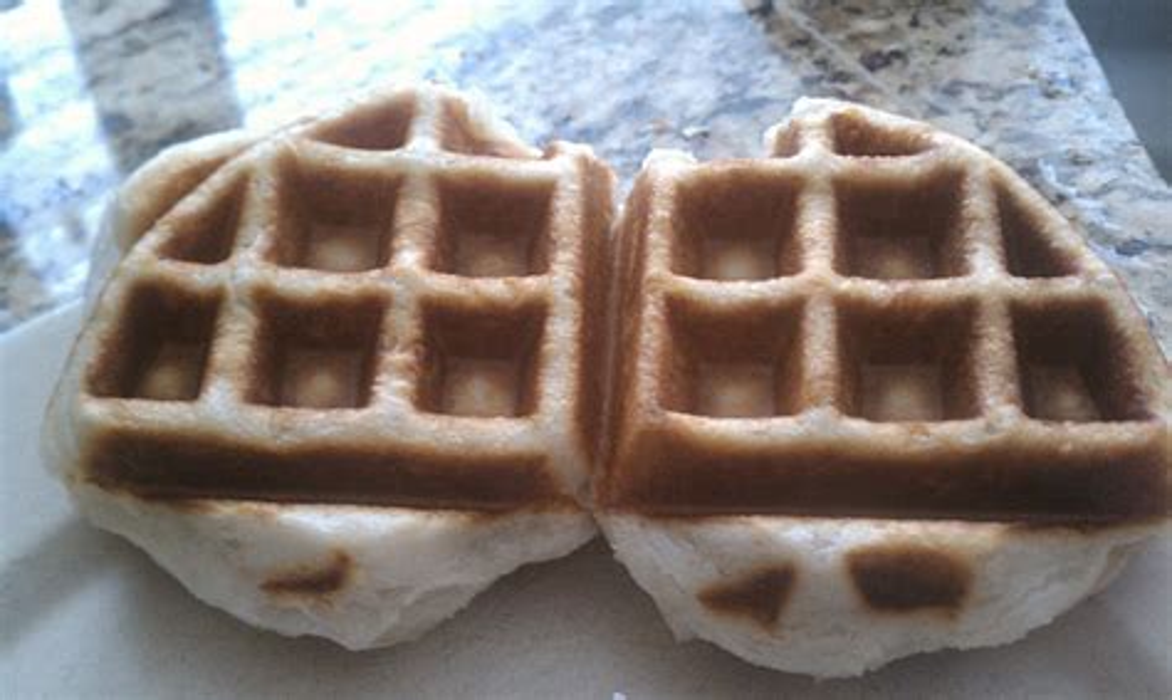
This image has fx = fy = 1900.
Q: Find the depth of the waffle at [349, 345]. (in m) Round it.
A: 0.32 metres
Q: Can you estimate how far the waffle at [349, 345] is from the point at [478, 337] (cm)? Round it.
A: 2 centimetres
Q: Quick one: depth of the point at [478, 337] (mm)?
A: 314 millimetres
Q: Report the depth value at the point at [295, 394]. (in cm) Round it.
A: 31 centimetres
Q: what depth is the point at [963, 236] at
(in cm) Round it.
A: 32 centimetres
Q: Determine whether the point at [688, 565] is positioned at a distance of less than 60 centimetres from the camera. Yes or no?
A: yes
